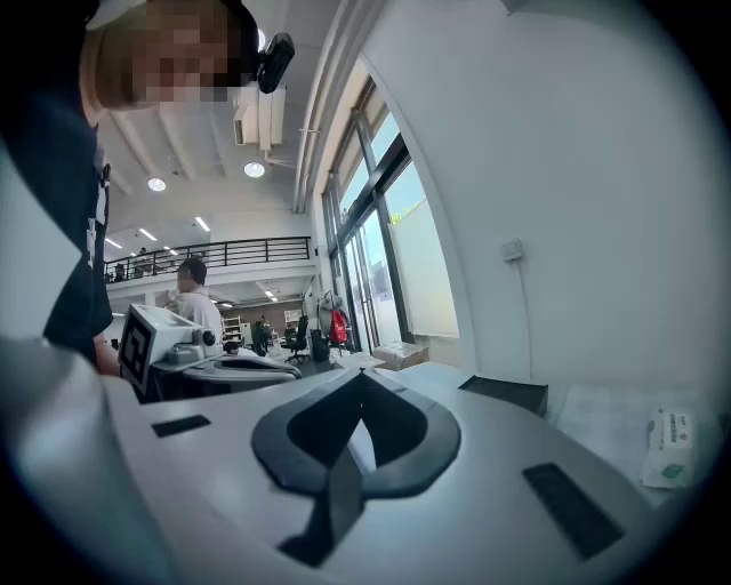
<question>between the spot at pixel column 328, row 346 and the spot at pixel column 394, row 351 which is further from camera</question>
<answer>The spot at pixel column 328, row 346</answer>
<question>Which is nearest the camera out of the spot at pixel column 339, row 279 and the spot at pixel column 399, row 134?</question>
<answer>The spot at pixel column 399, row 134</answer>
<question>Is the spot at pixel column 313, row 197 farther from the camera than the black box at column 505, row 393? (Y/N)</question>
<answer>Y</answer>
